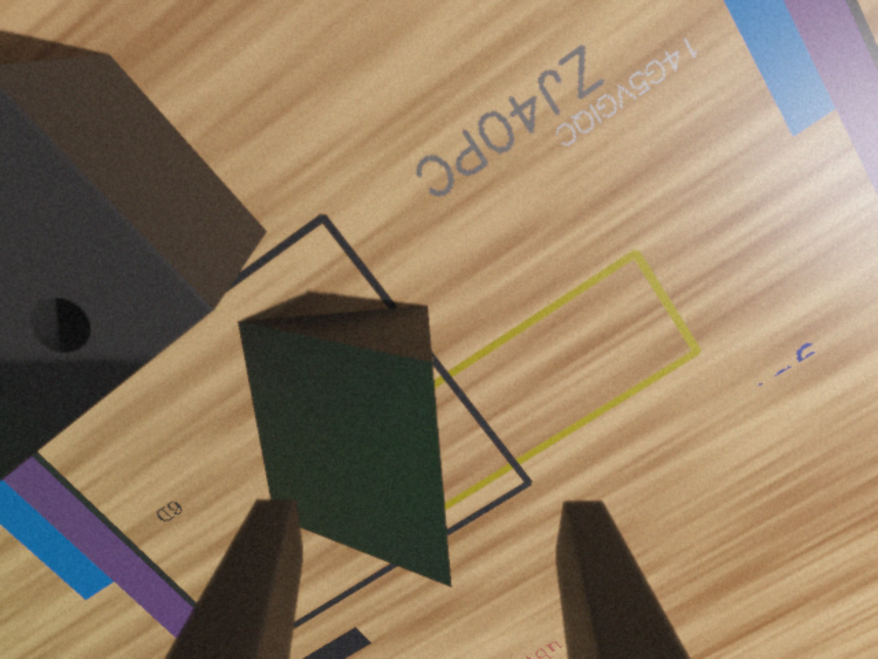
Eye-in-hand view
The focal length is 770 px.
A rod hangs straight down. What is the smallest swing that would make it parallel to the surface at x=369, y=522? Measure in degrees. 54 degrees
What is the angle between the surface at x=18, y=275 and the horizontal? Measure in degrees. 0 degrees
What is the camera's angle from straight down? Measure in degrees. 22 degrees
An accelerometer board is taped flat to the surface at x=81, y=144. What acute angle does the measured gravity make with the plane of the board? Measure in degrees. 0 degrees
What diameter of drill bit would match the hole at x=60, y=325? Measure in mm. 9 mm
